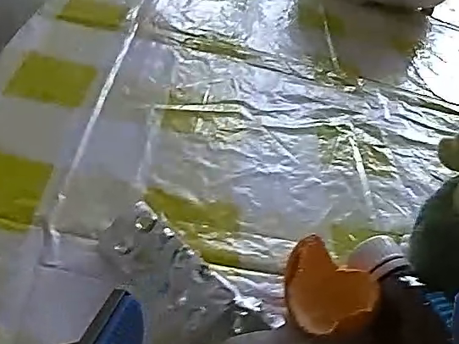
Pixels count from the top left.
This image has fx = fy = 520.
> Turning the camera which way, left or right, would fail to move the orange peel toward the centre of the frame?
left
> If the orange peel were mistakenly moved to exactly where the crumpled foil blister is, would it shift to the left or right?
left
